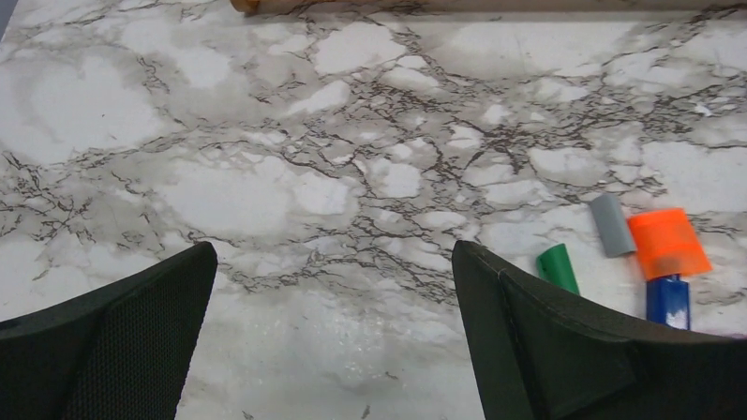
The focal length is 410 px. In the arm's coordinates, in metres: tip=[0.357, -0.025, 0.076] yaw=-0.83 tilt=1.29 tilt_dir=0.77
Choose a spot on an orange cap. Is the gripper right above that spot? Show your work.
Orange cap: pixel (671, 255)
Going straight down, the gripper lands at: (349, 286)
Offset right in the image ≈ 0.149 m
Offset up in the image ≈ 0.006 m
Image right, in the arm's axes = (cos(yaw), sin(yaw)) = (cos(-0.83), sin(-0.83)) = (0.675, -0.738)
Image up, in the arm's axes = (-sin(yaw), cos(yaw)) = (0.738, 0.675)
Move = offset right × image right + offset up × image up = 0.149 × (0.675, -0.738) + 0.006 × (0.738, 0.675) = (0.105, -0.106) m
Goal = tip + move = (0.357, -0.025) + (0.105, -0.106) = (0.462, -0.131) m
Length of the move = √(0.105² + (-0.106)²) = 0.149 m
Lined up (within 0.02 m)? 0.149 ≥ 0.02, so no
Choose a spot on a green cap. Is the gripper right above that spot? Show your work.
Green cap: pixel (555, 267)
Going straight down, the gripper lands at: (349, 286)
Offset right in the image ≈ 0.098 m
Offset up in the image ≈ 0.004 m
Image right, in the arm's axes = (cos(yaw), sin(yaw)) = (cos(-0.83), sin(-0.83)) = (0.675, -0.738)
Image up, in the arm's axes = (-sin(yaw), cos(yaw)) = (0.738, 0.675)
Move = offset right × image right + offset up × image up = 0.098 × (0.675, -0.738) + 0.004 × (0.738, 0.675) = (0.069, -0.070) m
Goal = tip + move = (0.357, -0.025) + (0.069, -0.070) = (0.426, -0.095) m
Length of the move = √(0.069² + (-0.070)²) = 0.098 m
Lined up (within 0.02 m)? 0.098 ≥ 0.02, so no
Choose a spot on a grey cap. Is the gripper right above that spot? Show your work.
Grey cap: pixel (605, 206)
Going straight down, the gripper lands at: (349, 286)
Offset right in the image ≈ 0.128 m
Offset up in the image ≈ 0.033 m
Image right, in the arm's axes = (cos(yaw), sin(yaw)) = (cos(-0.83), sin(-0.83)) = (0.675, -0.738)
Image up, in the arm's axes = (-sin(yaw), cos(yaw)) = (0.738, 0.675)
Move = offset right × image right + offset up × image up = 0.128 × (0.675, -0.738) + 0.033 × (0.738, 0.675) = (0.111, -0.072) m
Goal = tip + move = (0.357, -0.025) + (0.111, -0.072) = (0.468, -0.097) m
Length of the move = √(0.111² + (-0.072)²) = 0.132 m
Lined up (within 0.02 m)? 0.132 ≥ 0.02, so no
